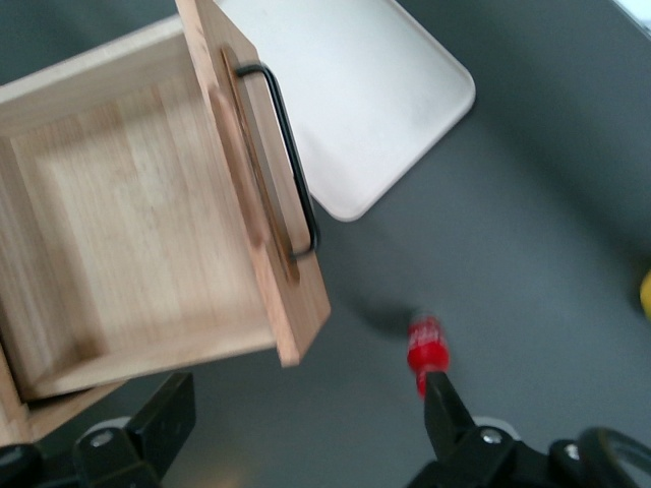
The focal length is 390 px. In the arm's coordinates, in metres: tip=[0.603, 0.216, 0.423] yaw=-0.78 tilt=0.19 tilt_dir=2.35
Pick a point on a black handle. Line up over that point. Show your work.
Black handle: at (254, 68)
Spot straight below the gripper: (382, 242)
Gap right in the picture ≈ -0.069 m
Gap up in the picture ≈ 0.164 m
Picture right, in the arm's axes = (cos(yaw), sin(yaw)) = (cos(-0.78), sin(-0.78)) = (0.711, -0.703)
Picture up, in the arm's axes = (-sin(yaw), cos(yaw)) = (0.703, 0.711)
Move = gap right * picture right + gap up * picture up = -0.069 * (0.711, -0.703) + 0.164 * (0.703, 0.711) = (0.066, 0.165) m
New position = tip + move = (0.603, 0.216) + (0.066, 0.165) = (0.669, 0.381) m
Distance to move = sqrt(0.066^2 + 0.165^2) = 0.178 m
Lined up already (within 0.02 m)? 0.178 >= 0.02, so no
